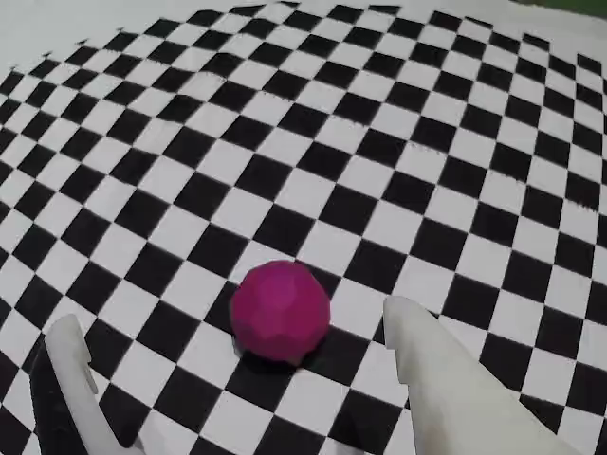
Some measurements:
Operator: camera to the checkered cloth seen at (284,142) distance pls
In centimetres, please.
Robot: 23.6
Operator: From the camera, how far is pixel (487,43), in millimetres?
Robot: 293
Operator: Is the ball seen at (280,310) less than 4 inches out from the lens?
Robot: No.
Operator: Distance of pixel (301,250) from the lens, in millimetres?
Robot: 205
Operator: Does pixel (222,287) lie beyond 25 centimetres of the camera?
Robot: No.
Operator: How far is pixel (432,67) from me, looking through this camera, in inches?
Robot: 10.8
